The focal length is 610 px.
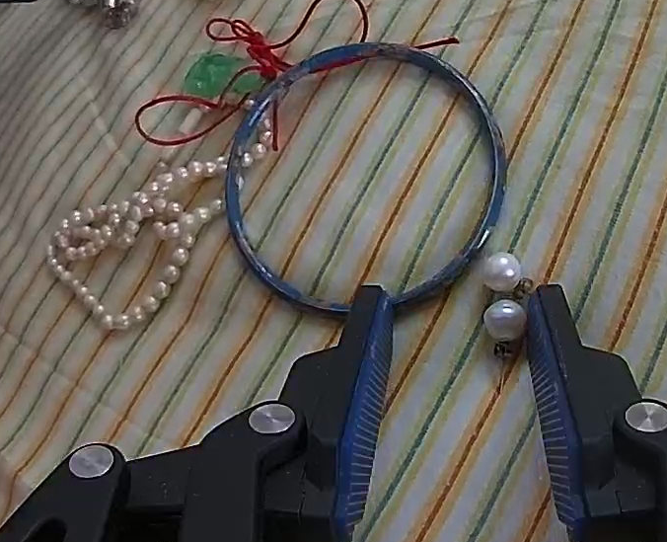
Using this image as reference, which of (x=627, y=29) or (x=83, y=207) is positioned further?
(x=83, y=207)

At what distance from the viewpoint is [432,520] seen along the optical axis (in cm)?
11.4

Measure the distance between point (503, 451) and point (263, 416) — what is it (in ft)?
0.174

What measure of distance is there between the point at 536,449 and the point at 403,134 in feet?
0.257

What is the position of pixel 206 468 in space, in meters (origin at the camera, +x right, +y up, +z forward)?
(-0.017, -0.026, 0.076)

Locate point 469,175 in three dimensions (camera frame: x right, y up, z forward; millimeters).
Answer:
(30, 21, 133)

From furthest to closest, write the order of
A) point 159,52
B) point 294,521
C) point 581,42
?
point 159,52 > point 581,42 > point 294,521

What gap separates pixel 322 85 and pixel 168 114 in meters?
0.051

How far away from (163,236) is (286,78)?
0.054 metres

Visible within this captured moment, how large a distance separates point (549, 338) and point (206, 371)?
8.1cm

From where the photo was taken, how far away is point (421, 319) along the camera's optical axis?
12.7 centimetres

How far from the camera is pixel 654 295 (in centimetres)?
11.0

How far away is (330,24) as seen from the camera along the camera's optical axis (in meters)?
0.162

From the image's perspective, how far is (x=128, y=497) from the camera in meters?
0.077

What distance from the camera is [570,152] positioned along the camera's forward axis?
12.6cm

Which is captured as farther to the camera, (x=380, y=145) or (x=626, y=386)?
(x=380, y=145)

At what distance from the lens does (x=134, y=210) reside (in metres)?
0.160

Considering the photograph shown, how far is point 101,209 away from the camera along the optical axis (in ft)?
0.554

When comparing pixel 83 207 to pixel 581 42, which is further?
pixel 83 207

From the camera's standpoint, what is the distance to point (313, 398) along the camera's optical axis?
0.299ft

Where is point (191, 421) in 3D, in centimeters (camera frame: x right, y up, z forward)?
(-3.4, -3.6, 14.0)

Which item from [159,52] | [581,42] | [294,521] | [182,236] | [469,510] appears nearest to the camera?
[294,521]

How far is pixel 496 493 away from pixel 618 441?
0.140 feet
